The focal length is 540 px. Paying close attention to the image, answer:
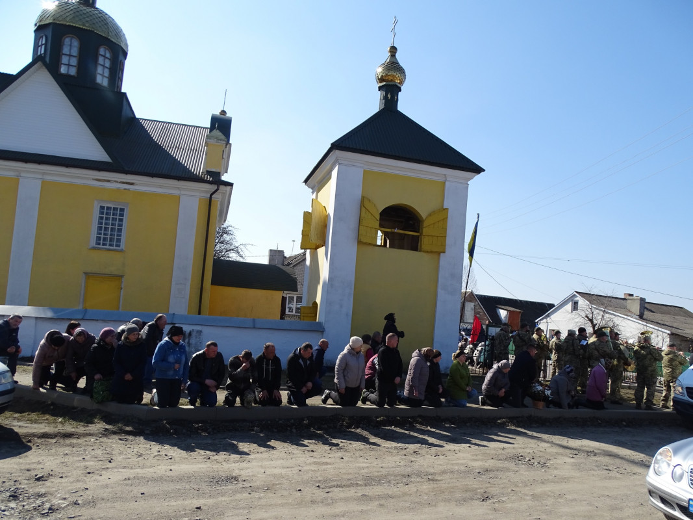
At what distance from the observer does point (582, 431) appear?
34.8 feet

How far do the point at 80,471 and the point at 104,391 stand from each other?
290cm

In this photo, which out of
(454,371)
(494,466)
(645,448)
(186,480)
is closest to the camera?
(186,480)

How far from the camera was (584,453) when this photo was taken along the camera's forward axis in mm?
8727

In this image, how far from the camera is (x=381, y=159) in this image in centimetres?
1706

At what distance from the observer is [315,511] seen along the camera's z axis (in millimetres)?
5371

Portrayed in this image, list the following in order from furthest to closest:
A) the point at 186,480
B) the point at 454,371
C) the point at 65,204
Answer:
the point at 65,204 > the point at 454,371 > the point at 186,480

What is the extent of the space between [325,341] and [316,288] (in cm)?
702

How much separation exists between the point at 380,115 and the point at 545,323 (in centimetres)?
4664

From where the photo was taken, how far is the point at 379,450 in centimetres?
799

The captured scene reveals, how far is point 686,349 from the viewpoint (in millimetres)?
44312

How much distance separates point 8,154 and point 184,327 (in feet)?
33.7

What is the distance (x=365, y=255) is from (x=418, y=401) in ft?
22.9

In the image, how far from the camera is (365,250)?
661 inches

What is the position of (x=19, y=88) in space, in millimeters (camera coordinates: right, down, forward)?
(-12187, -6372, 20031)

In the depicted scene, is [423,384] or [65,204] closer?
[423,384]

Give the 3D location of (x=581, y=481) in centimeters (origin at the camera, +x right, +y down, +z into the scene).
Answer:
(308, 291, 705)

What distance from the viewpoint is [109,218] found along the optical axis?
19.8 meters

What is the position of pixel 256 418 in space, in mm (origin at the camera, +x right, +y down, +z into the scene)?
(-1540, 2698, 9180)

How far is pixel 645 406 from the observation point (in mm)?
13383

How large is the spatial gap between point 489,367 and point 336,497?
1444cm

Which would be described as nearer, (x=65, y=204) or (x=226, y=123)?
(x=65, y=204)

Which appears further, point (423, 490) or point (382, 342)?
point (382, 342)
